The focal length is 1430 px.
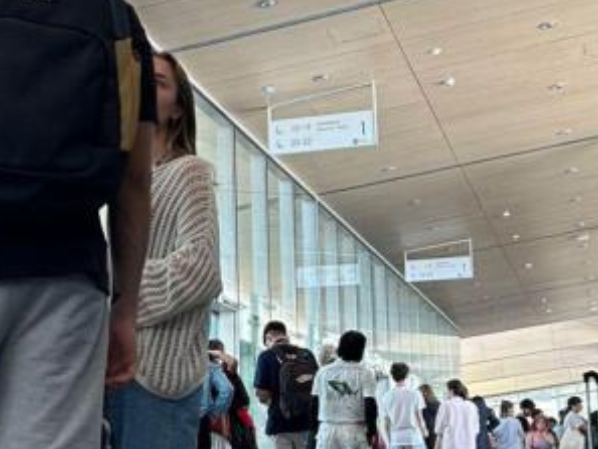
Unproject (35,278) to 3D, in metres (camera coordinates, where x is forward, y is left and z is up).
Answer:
(1.88, 0.35, -0.07)

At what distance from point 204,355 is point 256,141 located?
1445cm

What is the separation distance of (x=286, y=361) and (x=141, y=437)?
300 inches

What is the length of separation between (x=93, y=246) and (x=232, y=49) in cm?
1185

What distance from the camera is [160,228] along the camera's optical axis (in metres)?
3.05

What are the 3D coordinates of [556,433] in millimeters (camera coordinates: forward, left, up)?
(26680, -4671, -3811)

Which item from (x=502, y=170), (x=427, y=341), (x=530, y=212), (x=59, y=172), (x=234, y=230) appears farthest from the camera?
(x=427, y=341)

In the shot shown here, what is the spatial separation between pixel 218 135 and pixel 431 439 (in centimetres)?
485

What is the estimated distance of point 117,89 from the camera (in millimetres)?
1934

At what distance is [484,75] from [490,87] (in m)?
0.60

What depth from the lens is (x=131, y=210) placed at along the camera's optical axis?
2.10m

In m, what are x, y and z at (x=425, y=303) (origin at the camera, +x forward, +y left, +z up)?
(33.76, -2.94, -1.83)

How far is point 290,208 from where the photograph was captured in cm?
1994

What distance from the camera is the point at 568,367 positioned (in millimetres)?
53570

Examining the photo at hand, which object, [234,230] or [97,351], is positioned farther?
[234,230]

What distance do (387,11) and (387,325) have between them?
14884 mm

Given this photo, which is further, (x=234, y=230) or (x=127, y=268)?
(x=234, y=230)

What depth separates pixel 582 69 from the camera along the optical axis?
17.1 metres

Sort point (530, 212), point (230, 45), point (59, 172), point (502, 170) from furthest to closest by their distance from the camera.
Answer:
point (530, 212), point (502, 170), point (230, 45), point (59, 172)

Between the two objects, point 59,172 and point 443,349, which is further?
point 443,349

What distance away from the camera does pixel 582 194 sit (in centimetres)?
2507

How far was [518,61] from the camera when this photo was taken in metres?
16.1

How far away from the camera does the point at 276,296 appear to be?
18.8 m
